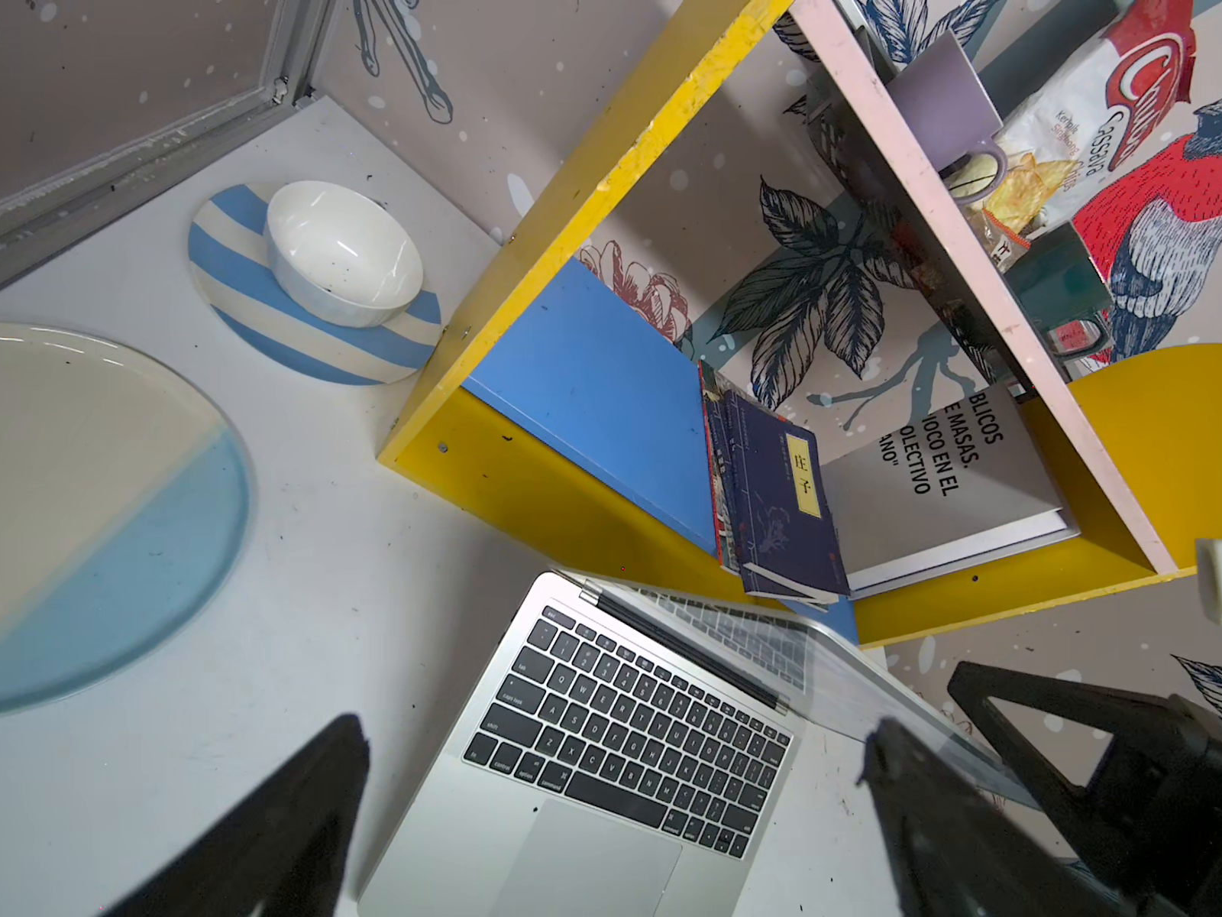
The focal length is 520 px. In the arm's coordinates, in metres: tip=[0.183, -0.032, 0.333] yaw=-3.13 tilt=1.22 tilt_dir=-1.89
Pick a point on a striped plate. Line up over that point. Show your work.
Striped plate: pixel (328, 351)
Going straight down, the gripper lands at: (244, 815)
Offset right in the picture ~ -0.053 m (as if seen from straight overhead; perspective puts the point's pixel right of the landing spot)
Offset up in the picture ~ 0.309 m
Picture right, in the arm's axes = (cos(yaw), sin(yaw)) = (cos(-3.13), sin(-3.13)) = (-1.000, -0.012)
Picture up, in the arm's axes = (-sin(yaw), cos(yaw)) = (0.012, -1.000)
Move = offset right * picture right + offset up * picture up = -0.053 * (-1.000, -0.012) + 0.309 * (0.012, -1.000) = (0.057, -0.308) m
New position = tip + move = (0.183, -0.032) + (0.057, -0.308) = (0.240, -0.340) m
Distance to move = sqrt(0.057**2 + (-0.308)**2) = 0.313 m
Lined up already (within 0.02 m)? 0.313 >= 0.02, so no
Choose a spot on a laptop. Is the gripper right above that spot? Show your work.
Laptop: pixel (598, 797)
Going straight down, the gripper lands at: (244, 815)
Offset right in the picture ~ 0.196 m
Offset up in the picture ~ 0.012 m
Picture right, in the arm's axes = (cos(yaw), sin(yaw)) = (cos(-3.13), sin(-3.13)) = (-1.000, -0.012)
Picture up, in the arm's axes = (-sin(yaw), cos(yaw)) = (0.012, -1.000)
Move = offset right * picture right + offset up * picture up = 0.196 * (-1.000, -0.012) + 0.012 * (0.012, -1.000) = (-0.196, -0.014) m
New position = tip + move = (0.183, -0.032) + (-0.196, -0.014) = (-0.013, -0.046) m
Distance to move = sqrt((-0.196)**2 + (-0.014)**2) = 0.196 m
Lined up (within 0.02 m)? 0.196 >= 0.02, so no
